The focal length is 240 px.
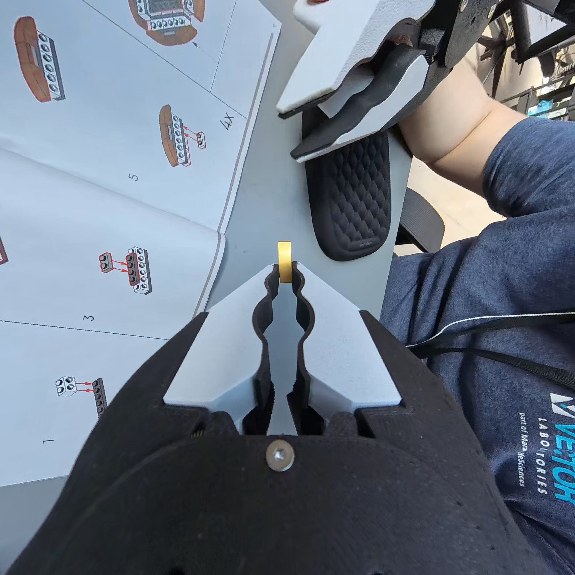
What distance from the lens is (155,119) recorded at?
170 millimetres

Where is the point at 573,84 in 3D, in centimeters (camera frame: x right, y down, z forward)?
(184.9, -131.4, 156.0)

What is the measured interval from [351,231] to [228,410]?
0.25 metres

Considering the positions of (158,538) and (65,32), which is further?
(65,32)

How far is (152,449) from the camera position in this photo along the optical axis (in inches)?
2.15

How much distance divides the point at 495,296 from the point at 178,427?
1.187 feet

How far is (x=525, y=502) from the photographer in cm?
23.8

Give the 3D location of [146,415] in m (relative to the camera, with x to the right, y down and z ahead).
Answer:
(-0.036, 0.033, 0.061)

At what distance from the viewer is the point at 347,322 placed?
90mm

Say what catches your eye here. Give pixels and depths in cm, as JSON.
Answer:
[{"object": "open instruction booklet", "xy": [109, 174], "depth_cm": 15.9}]

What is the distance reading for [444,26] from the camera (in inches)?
5.35

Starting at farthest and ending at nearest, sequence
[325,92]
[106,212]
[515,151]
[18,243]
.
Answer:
[515,151] → [106,212] → [18,243] → [325,92]

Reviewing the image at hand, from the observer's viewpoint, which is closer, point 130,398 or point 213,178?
point 130,398

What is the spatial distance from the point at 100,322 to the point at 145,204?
0.287ft

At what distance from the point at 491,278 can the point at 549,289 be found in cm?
5.0

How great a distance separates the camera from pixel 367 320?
0.09m

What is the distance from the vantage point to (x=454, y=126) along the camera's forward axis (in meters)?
0.32

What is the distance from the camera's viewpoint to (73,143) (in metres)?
0.15
